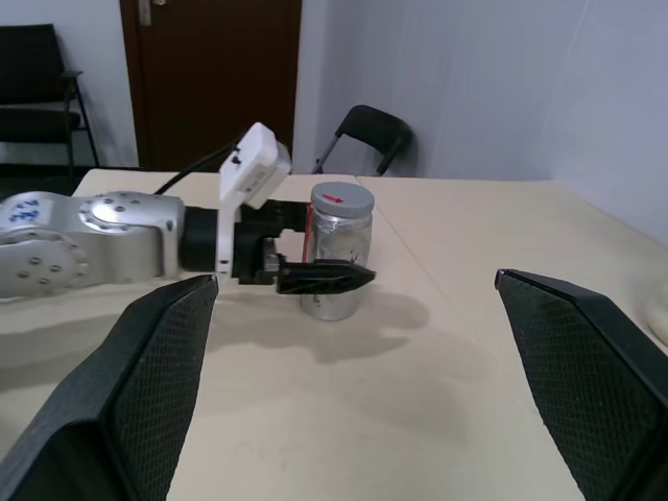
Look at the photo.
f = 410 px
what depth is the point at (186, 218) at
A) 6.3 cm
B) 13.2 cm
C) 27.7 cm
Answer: C) 27.7 cm
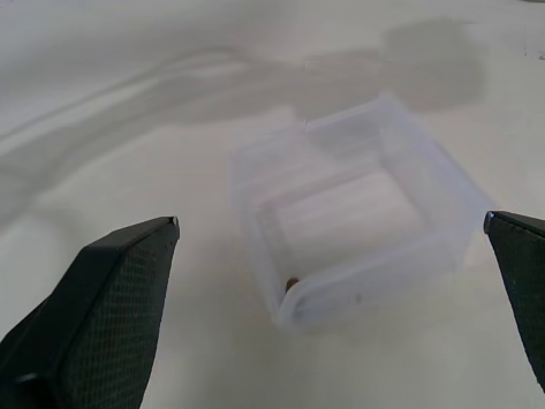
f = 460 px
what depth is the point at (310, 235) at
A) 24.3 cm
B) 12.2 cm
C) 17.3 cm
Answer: A) 24.3 cm
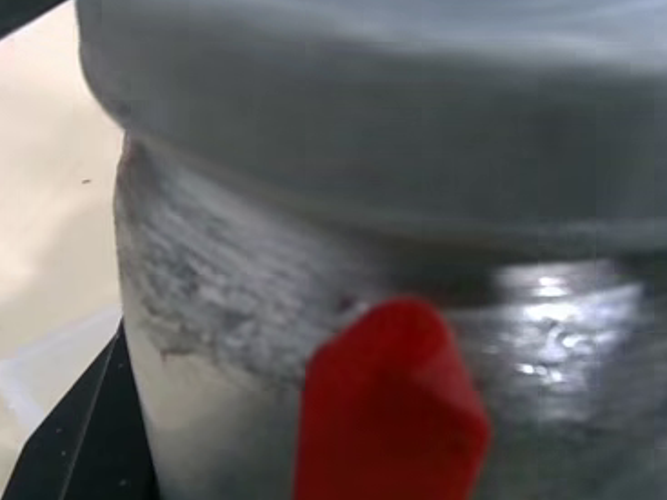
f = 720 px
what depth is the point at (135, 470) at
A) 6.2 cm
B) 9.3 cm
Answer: A) 6.2 cm
